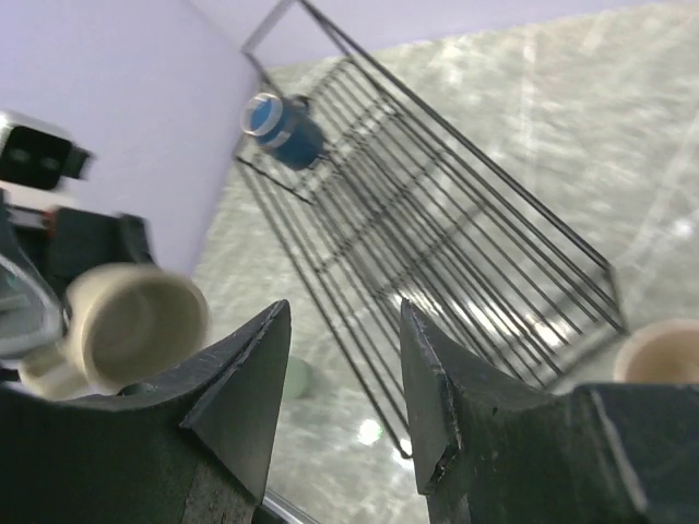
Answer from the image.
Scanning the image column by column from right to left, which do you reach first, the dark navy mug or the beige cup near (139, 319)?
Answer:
The dark navy mug.
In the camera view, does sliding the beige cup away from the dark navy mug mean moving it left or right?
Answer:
Left.
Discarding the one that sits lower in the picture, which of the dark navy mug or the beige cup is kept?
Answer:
The dark navy mug.
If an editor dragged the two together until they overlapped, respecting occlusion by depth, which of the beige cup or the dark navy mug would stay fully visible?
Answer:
The beige cup.
